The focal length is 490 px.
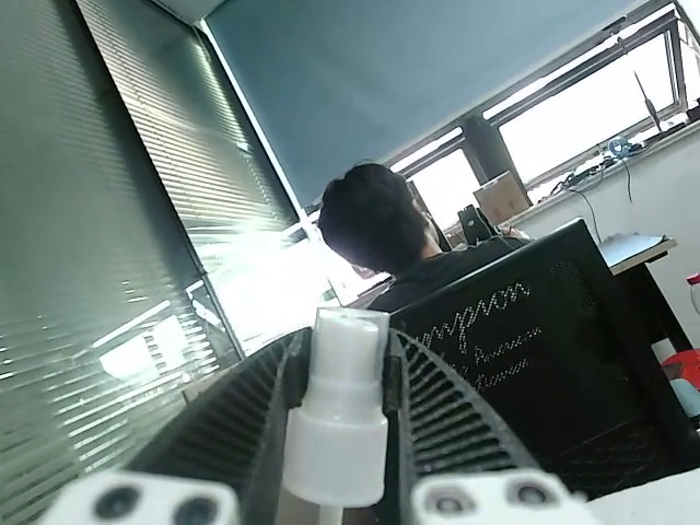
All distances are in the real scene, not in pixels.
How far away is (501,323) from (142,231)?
0.969 meters

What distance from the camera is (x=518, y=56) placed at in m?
1.900

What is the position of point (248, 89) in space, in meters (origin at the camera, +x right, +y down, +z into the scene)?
(-0.492, -0.769, 2.189)

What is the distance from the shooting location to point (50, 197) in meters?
1.051

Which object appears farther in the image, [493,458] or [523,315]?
[523,315]

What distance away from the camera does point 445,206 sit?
2.250 metres

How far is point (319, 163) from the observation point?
7.099ft

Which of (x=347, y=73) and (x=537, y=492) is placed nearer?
(x=537, y=492)

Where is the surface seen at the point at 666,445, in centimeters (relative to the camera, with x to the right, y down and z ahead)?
(39.4, 23.5, 63.4)

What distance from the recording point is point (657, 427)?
637 mm

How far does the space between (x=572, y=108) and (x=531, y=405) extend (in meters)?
1.769

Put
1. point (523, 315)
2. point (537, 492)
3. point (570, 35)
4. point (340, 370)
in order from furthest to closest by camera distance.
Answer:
point (570, 35) > point (523, 315) > point (340, 370) > point (537, 492)

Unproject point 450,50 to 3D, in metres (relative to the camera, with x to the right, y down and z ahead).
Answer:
(0.356, -0.838, 1.955)

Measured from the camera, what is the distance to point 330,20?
2045mm

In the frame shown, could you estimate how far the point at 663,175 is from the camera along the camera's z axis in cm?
196.4

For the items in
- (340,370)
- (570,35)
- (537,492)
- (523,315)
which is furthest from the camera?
(570,35)

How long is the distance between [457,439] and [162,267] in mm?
1270

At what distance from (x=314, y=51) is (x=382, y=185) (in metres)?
1.387

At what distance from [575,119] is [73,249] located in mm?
1912

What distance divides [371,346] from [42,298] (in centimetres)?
100.1

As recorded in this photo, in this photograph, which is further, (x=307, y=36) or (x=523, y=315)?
(x=307, y=36)

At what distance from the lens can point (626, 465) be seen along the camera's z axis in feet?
2.133

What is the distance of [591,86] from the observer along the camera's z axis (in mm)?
2035
